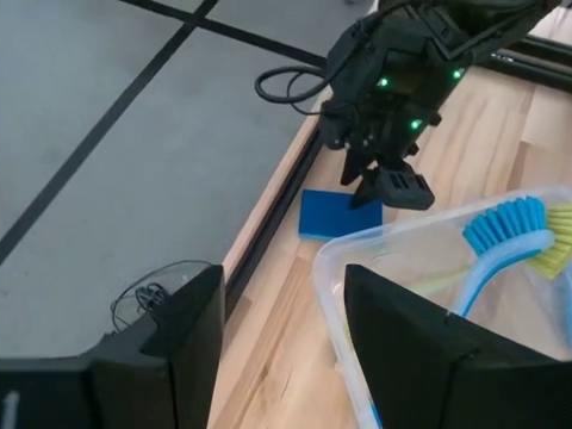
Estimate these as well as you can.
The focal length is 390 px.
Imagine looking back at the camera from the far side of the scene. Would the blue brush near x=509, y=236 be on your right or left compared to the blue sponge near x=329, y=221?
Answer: Left
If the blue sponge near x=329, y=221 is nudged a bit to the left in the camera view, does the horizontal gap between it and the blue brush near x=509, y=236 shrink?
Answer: No
